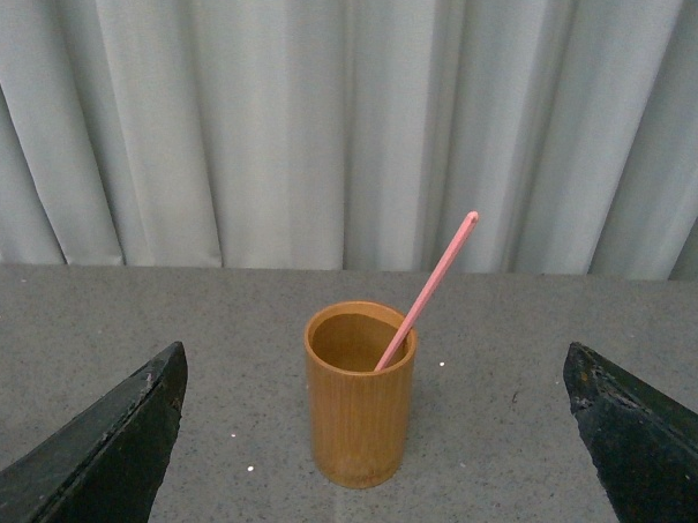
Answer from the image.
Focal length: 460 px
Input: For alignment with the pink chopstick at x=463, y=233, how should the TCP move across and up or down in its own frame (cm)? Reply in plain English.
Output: Shift 7.6 centimeters right and 6.7 centimeters down.
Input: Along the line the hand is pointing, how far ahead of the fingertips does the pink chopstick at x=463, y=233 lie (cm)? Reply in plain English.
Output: 18.3 centimeters or so.
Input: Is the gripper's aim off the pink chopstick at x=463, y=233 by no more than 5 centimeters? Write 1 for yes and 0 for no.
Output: 0
